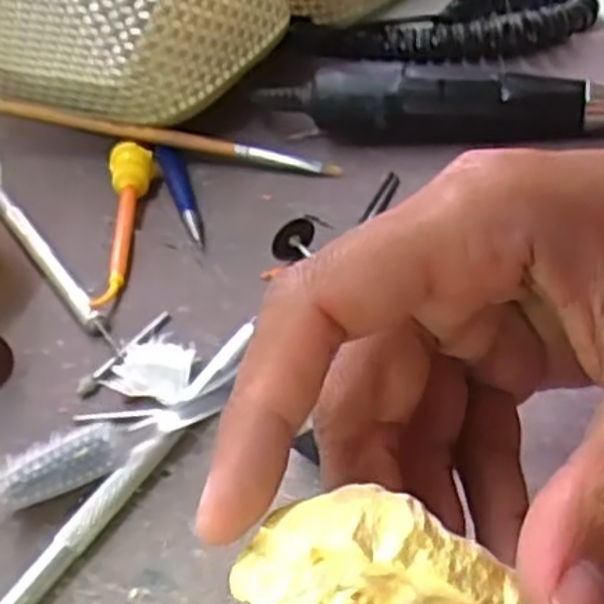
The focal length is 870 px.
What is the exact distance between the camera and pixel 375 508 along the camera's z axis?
0.474 ft

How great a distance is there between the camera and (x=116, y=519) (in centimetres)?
24.2

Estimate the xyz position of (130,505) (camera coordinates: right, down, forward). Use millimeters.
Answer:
(-49, 58, 246)

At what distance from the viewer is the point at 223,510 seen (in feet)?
0.480

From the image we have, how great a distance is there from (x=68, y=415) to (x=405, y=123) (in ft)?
0.562

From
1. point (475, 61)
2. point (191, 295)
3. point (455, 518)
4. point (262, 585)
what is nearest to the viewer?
point (262, 585)

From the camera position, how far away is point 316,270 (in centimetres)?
15.6

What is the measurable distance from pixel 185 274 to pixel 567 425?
0.150 metres

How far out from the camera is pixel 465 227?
0.158 meters

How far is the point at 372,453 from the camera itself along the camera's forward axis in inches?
6.66

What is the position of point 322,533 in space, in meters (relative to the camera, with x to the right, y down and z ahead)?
(0.003, 0.039, 0.143)

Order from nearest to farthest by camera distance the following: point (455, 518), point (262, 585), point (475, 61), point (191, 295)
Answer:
point (262, 585) → point (455, 518) → point (191, 295) → point (475, 61)

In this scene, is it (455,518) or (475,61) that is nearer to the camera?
(455,518)

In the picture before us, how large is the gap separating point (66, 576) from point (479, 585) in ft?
0.431

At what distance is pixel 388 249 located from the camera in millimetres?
158

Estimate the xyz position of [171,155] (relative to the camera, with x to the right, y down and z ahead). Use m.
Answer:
(-0.055, -0.062, 0.371)

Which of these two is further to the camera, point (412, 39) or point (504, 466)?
point (412, 39)

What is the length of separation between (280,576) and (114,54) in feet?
0.850

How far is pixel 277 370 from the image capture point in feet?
0.492

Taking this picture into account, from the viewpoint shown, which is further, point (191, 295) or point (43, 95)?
point (43, 95)

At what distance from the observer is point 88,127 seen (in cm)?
38.2

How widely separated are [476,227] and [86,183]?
0.831 ft

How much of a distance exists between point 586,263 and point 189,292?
0.586 ft
